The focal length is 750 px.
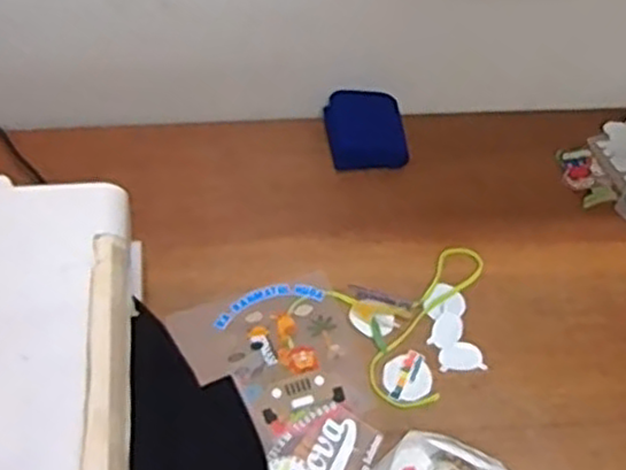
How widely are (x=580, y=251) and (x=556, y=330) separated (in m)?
0.139

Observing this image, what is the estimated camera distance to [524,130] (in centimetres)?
115.6

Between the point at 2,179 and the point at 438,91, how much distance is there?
2.112 ft

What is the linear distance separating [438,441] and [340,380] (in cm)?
13.5

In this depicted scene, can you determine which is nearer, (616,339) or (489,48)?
(616,339)

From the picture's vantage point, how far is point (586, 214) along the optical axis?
106.2 centimetres

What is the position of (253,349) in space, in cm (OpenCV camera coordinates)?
(-7.2, 13.8, 89.8)

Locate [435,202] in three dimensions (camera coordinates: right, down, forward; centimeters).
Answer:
(17.3, -4.5, 105.0)

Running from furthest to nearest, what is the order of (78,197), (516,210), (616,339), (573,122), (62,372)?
(573,122) → (516,210) → (616,339) → (78,197) → (62,372)

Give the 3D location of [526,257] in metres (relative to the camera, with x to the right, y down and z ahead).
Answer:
(0.288, 0.031, 1.006)

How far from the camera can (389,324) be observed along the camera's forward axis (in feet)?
3.054

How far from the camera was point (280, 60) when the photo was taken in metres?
1.061

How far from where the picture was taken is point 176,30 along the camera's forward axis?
3.306 ft

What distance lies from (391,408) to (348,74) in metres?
0.486

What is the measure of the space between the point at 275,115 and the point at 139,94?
19.8 cm

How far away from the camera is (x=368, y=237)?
3.309 feet

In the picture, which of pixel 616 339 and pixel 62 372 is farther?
pixel 616 339

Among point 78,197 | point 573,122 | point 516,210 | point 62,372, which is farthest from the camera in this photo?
point 573,122

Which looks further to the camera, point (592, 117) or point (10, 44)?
point (592, 117)

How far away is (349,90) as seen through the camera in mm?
1099

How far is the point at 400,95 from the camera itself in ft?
3.699

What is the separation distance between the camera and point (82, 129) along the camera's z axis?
1107 millimetres

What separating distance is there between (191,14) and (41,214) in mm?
370
